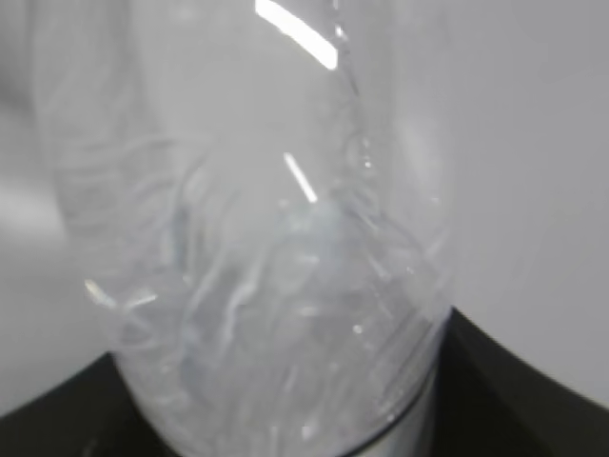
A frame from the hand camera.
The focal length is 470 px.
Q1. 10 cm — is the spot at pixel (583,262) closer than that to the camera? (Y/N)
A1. N.

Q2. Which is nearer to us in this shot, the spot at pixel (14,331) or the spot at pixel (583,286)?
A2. The spot at pixel (14,331).

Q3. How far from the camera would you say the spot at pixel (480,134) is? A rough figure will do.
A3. 33 cm.

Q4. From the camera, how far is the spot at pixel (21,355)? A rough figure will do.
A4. 20 cm.

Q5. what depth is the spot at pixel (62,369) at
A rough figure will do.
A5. 22 cm.

